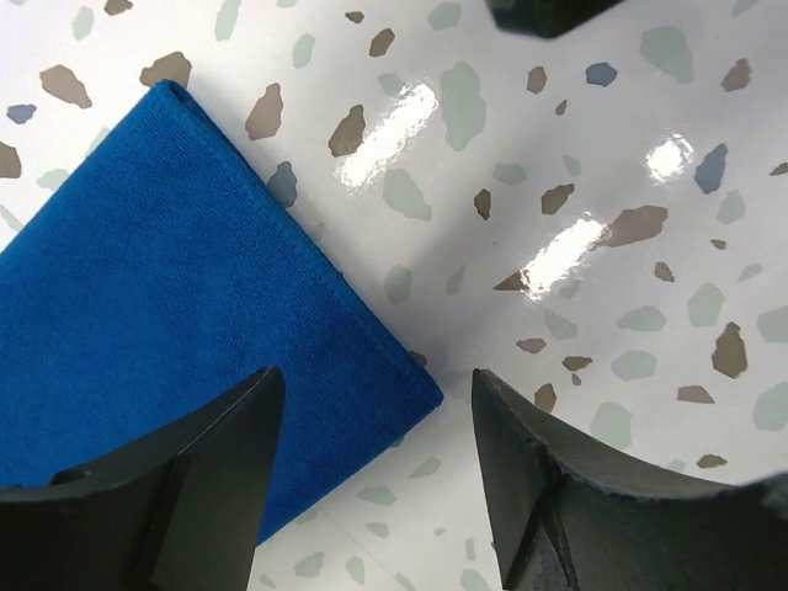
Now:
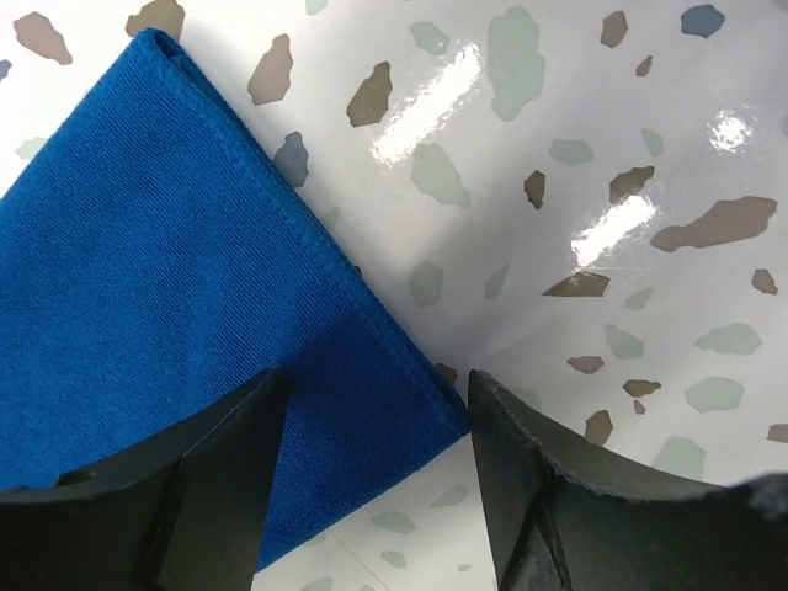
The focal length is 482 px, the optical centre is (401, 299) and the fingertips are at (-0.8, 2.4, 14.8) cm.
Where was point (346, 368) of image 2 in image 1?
[333, 355]
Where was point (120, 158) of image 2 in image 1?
[139, 185]
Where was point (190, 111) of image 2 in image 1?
[200, 146]
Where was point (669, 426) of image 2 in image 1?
[600, 394]
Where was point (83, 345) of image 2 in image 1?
[99, 348]
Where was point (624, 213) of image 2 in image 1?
[554, 221]
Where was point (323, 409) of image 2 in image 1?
[314, 392]
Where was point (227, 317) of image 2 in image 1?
[231, 317]
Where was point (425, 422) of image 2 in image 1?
[404, 396]
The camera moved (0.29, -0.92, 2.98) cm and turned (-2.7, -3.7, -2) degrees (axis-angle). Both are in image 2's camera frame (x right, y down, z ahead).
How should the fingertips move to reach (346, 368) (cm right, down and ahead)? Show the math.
Match in image 1: (333, 355)
Lens distortion: small
With the camera's turn undone = (333, 355) rotated by (2.7, 3.7, 2) degrees = (363, 330)
Disparity in y = 330 − 368 = -38 px
Pixels from centre = 330 − 299 = 31 px
Depth = (focal length × move down − pixels from centre × move ahead) / disparity = (482 × (-0.92) − 31 × 2.98) / (-38) = (-443.44 − 92.38) / (-38) = -535.82 / (-38) = 14.1 cm
Right of the camera = (x − centre x) × depth / focal length = (346 − 401) × 14.1 / 482 = -1.6 cm
Down from the camera = (y − centre y) × depth / focal length = (368 − 299) × 14.1 / 482 = 2.0 cm
Offset = (right, down, depth) − fingertips = (-1.6, 2.0, 14.1) − (-0.8, 2.4, 14.8) = (-0.8, -0.4, -0.7) cm
If I closed now, would that point be between the fingertips? yes
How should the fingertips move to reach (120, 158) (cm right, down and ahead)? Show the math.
Match in image 1: (139, 185)
Lens distortion: small
With the camera's turn undone = (139, 185) rotated by (2.7, 3.7, 2) degrees = (179, 156)
Disparity in x = 179 − 120 = 59 px
Pixels from centre = 179 − 401 = -222 px
Depth = (focal length × move right − pixels from centre × move ahead) / disparity = (482 × 0.29 − (-222) × 2.98) / 59 = (139.78 − (-661.56)) / 59 = 801.34 / 59 = 13.6 cm
Right of the camera ≈ -8.1 cm
Down from the camera ≈ -4.0 cm
Offset = (right, down, depth) − fingertips = (-8.1, -4.0, 13.6) − (-0.8, 2.4, 14.8) = (-7.3, -6.4, -1.2) cm
If I closed now, would that point be between the fingertips? no
